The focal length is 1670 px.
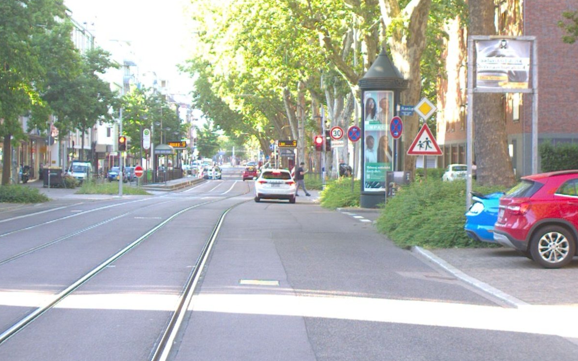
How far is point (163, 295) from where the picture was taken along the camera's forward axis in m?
19.2

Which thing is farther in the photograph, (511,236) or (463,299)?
(511,236)

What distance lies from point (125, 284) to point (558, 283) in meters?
6.11

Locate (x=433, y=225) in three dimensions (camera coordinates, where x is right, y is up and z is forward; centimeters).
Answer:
(283, -88, 3271)

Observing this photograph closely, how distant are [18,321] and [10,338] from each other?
1.34m

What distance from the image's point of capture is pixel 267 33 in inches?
2874

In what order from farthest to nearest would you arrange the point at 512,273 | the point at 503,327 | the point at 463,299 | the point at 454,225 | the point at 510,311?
the point at 454,225 > the point at 512,273 > the point at 463,299 > the point at 510,311 > the point at 503,327

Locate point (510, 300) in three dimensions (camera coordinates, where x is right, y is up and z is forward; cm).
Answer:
(278, -150, 2103)

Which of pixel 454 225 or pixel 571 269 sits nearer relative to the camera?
pixel 571 269

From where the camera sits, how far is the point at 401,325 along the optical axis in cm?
1634

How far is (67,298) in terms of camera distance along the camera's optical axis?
18525 millimetres

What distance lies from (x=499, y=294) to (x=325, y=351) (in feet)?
28.5

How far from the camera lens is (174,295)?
62.7ft

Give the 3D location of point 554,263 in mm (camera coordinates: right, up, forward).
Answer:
(4110, -1277, 25878)

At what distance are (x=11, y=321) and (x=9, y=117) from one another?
4618cm

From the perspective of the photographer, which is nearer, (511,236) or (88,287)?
(88,287)

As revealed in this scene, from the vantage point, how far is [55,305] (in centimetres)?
1778

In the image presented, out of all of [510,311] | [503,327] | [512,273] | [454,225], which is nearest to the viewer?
[503,327]

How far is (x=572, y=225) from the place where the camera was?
2594 cm

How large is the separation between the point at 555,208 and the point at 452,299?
240 inches

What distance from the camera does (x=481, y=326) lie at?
54.7ft

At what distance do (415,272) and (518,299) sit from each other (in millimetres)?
4842

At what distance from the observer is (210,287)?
20.3 m
